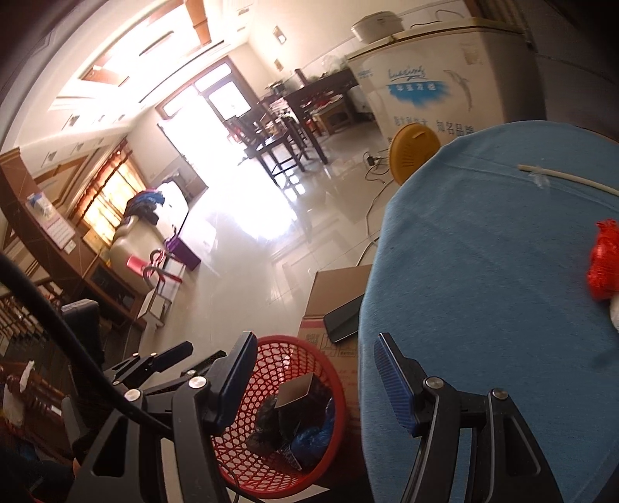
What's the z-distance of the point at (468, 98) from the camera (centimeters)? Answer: Roughly 61.4 cm.
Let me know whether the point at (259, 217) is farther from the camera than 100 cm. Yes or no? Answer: Yes.
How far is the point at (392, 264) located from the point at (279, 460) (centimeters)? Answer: Roughly 30.9 cm.
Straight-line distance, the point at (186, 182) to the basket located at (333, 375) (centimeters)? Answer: Roughly 494.2 cm.
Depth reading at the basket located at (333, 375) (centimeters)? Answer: Roughly 26.1 cm.
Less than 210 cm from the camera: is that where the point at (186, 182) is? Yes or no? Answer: No.
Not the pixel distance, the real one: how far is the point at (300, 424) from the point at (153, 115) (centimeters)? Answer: Roughly 571.7 cm.
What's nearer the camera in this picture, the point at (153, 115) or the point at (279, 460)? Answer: The point at (279, 460).
